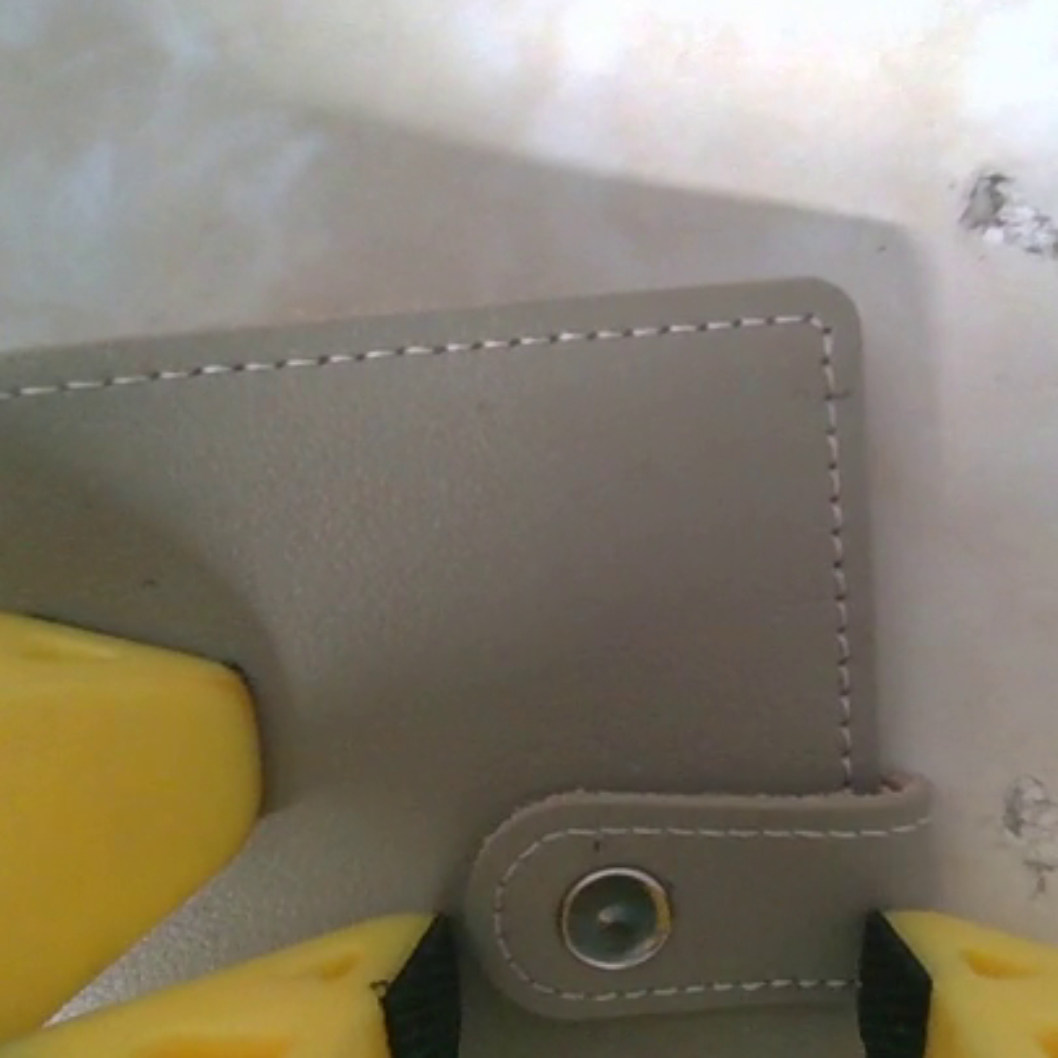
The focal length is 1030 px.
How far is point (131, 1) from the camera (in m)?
0.12
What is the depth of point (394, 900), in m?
0.09
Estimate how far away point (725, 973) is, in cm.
9.2
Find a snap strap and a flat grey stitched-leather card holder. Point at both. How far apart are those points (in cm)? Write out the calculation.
Snap strap: at (710, 892), depth ≈ 9.0 cm
Flat grey stitched-leather card holder: at (475, 535), depth ≈ 8.7 cm
Gap across the image ≈ 3.7 cm
Depth gap = 9.0 − 8.7 = 0.3 cm
Straight-line distance = √(gap across the image² + depth gap²) = √(3.7² + 0.3²) = 3.7 cm
